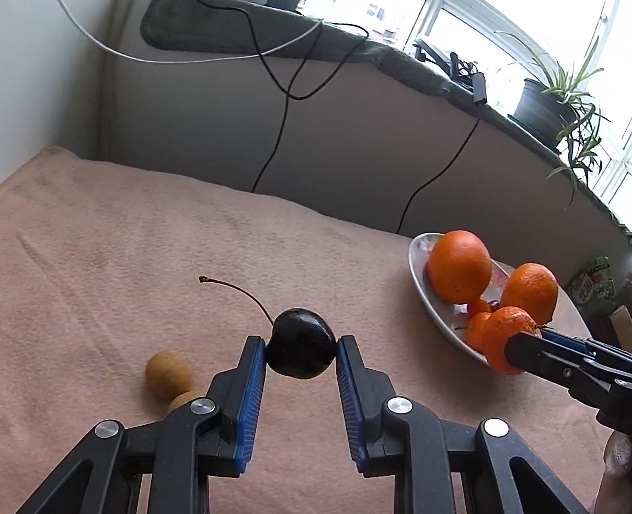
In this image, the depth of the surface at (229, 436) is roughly 7 centimetres.
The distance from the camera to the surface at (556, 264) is 68 centimetres.
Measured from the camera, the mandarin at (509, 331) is 15 centimetres away.
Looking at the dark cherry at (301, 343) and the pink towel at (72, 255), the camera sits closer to the dark cherry.
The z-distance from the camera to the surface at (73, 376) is 13 centimetres.
